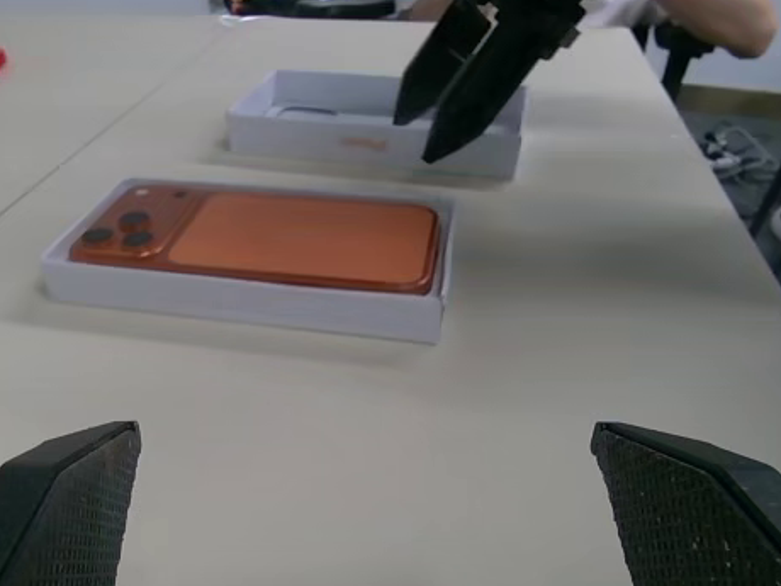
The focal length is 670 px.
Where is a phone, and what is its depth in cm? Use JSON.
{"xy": [294, 238], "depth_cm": 29.2}
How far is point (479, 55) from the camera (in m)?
0.31
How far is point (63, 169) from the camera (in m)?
0.41
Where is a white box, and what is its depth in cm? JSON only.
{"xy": [411, 318], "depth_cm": 25.9}
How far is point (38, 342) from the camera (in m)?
0.27
